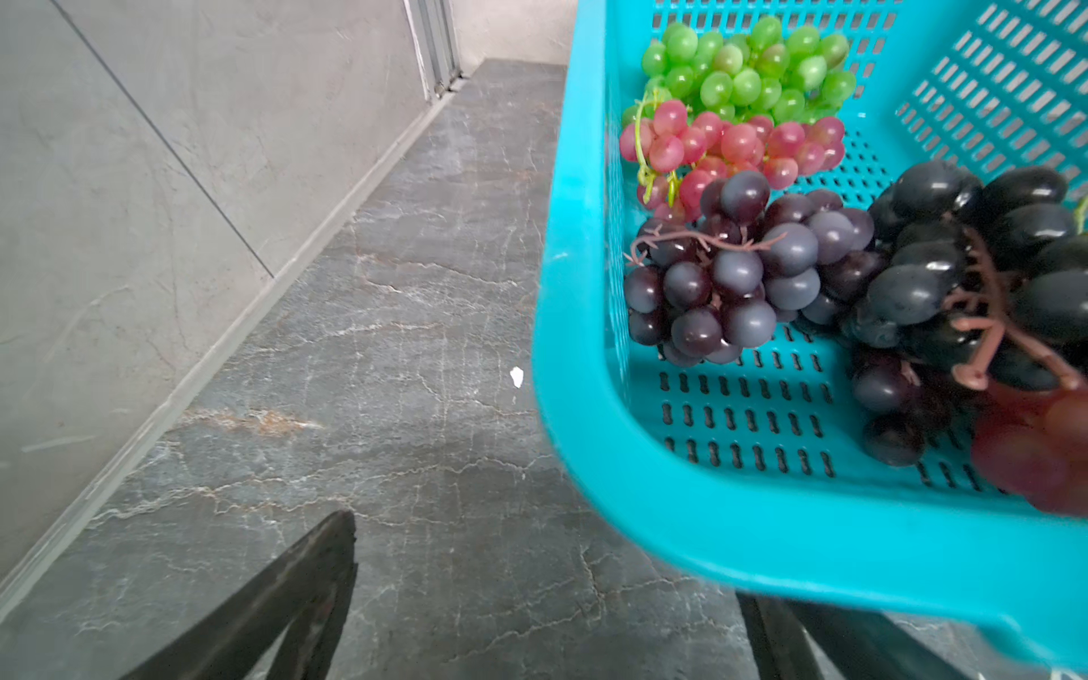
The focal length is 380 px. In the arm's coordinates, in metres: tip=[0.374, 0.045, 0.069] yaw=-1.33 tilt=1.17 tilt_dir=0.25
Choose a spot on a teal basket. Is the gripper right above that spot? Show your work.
Teal basket: at (946, 536)
Spot straight below the gripper: (547, 579)
Offset right in the image: about 0.056 m
Offset up in the image: about -0.010 m (measured in the arm's xy plane; from this camera angle, the point appears above the landing spot)
Image right, in the arm's axes = (cos(yaw), sin(yaw)) = (cos(-1.33), sin(-1.33)) = (0.238, -0.971)
Image up, in the arm's axes = (-sin(yaw), cos(yaw)) = (0.971, 0.238)
Move = offset right * image right + offset up * image up = 0.056 * (0.238, -0.971) + (-0.010) * (0.971, 0.238) = (0.004, -0.057) m
New position = tip + move = (0.374, 0.045) + (0.004, -0.057) = (0.378, -0.012) m
Length of the move = sqrt(0.004^2 + (-0.057)^2) = 0.057 m
Lined up (within 0.02 m)? 0.057 >= 0.02, so no
